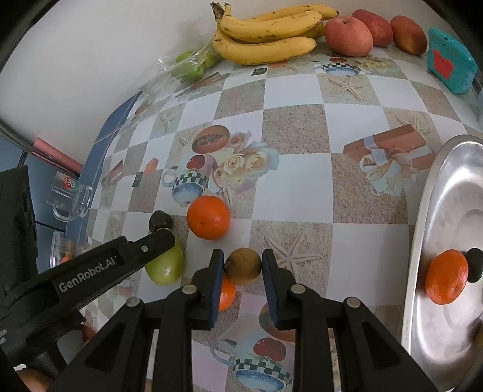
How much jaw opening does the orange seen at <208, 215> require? About 3.6cm.
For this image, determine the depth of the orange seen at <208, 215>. I'd estimate 14.5cm.
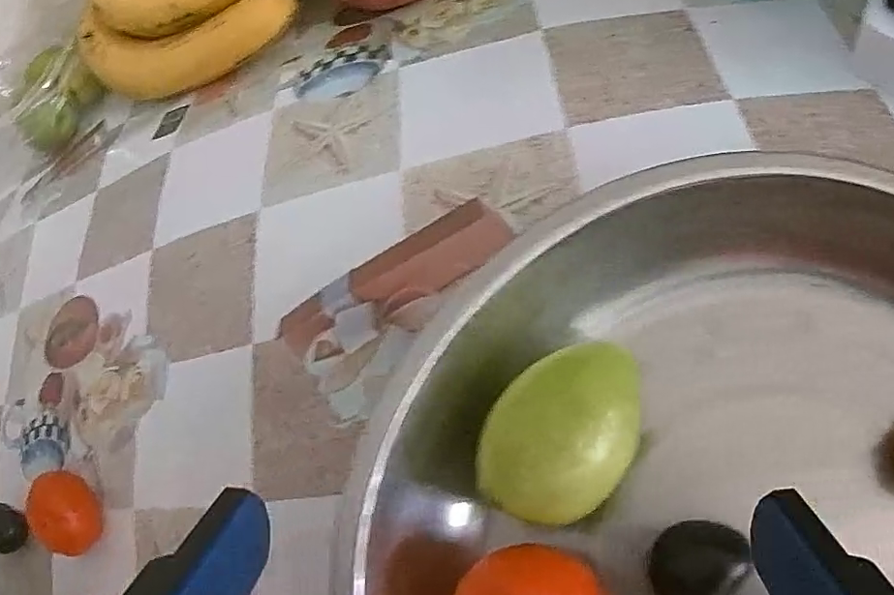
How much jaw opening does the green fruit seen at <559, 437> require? About 3.9cm.
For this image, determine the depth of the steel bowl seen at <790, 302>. I'd estimate 17.3cm.
